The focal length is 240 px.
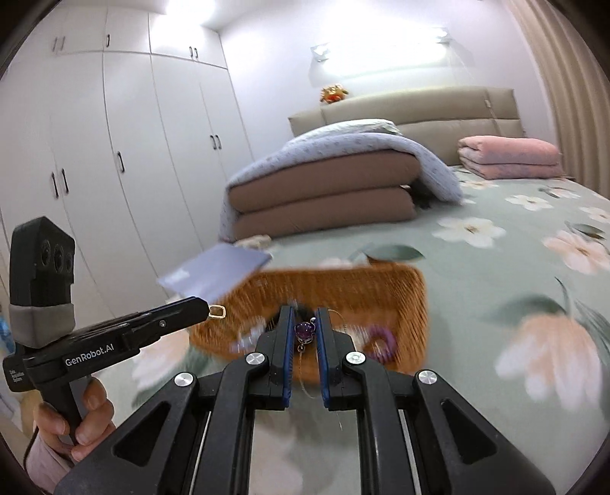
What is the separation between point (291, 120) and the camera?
1.65m

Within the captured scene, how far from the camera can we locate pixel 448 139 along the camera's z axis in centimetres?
126.9

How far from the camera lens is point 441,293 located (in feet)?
1.03

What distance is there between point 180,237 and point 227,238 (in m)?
0.64

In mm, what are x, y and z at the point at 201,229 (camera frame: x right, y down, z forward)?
(-692, -166, 1464)

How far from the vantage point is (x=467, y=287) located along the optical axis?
0.30m

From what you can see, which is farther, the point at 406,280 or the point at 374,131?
the point at 374,131

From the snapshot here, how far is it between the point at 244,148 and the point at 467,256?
2.06m

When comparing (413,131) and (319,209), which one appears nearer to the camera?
(319,209)

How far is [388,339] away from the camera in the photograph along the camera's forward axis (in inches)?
9.61

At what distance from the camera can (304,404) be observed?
8.59 inches

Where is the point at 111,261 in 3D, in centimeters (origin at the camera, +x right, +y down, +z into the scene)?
(-95.1, 3.8, 87.0)

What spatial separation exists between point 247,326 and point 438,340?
276 mm

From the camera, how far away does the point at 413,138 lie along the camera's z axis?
1377mm

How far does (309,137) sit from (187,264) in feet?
3.15

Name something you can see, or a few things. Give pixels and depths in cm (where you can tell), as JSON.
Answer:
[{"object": "bed", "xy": [496, 267], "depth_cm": 31.5}, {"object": "purple pendant", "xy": [304, 328]}]

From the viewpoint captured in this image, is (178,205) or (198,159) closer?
(178,205)

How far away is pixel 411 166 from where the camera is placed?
60.1cm
